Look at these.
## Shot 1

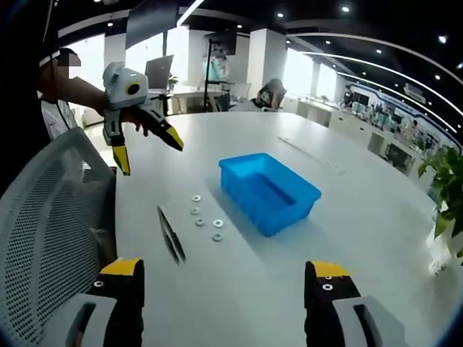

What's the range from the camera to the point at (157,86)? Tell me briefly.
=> I'd say 0.859 metres.
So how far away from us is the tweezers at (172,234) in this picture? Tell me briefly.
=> Estimated at 0.232 metres.
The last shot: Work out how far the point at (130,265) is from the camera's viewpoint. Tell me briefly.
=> Roughly 0.084 metres from the viewpoint.
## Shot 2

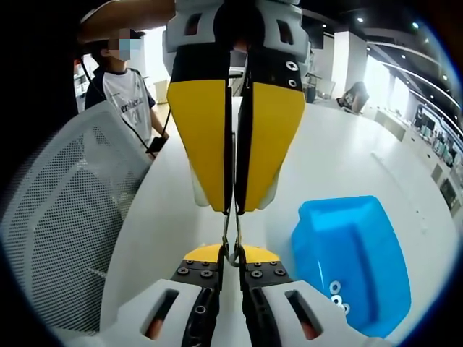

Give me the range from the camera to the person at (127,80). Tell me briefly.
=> Roughly 0.481 metres from the viewpoint.
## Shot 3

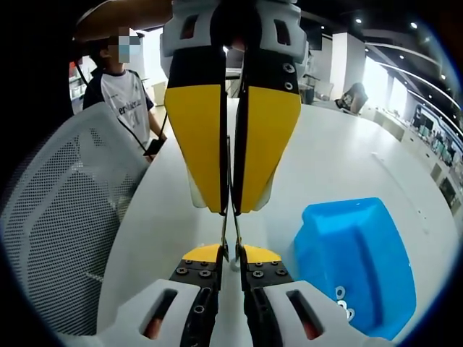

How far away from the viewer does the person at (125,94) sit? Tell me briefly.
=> It's about 0.482 metres away.
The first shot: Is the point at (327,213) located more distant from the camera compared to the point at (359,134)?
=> nope
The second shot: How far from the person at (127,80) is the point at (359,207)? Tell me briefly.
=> It's about 0.885 metres.
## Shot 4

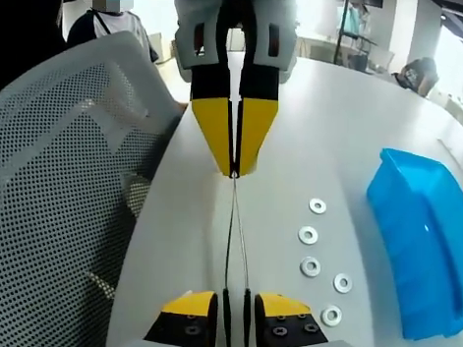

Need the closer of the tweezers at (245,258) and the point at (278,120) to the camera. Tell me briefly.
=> The tweezers at (245,258), it seems.
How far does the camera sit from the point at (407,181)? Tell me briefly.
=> The depth is 0.118 metres.
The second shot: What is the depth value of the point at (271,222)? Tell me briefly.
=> Looks like 0.174 metres.
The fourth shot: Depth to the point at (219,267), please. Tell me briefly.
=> 0.132 metres or so.
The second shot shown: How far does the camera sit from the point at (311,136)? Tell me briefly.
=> Around 0.350 metres.
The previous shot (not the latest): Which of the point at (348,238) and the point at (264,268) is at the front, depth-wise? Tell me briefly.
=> Closer: the point at (264,268)
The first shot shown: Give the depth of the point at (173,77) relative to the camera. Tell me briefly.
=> 2.810 metres or so.
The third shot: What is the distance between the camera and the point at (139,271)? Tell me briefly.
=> I'd estimate 0.115 metres.
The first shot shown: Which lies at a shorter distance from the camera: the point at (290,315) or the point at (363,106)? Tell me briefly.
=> The nearer one is the point at (290,315).
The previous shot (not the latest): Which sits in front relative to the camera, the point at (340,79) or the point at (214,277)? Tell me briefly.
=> That would be the point at (214,277).
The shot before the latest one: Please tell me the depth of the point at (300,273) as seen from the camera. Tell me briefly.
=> I'd estimate 0.118 metres.
